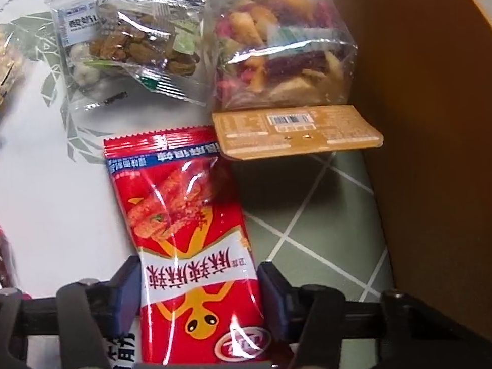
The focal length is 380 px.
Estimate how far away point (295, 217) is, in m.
0.18
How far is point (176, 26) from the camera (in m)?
0.18
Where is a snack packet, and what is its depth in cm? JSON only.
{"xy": [172, 183], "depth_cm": 15.5}
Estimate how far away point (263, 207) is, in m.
0.18
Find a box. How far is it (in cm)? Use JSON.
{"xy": [466, 8], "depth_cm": 9.1}
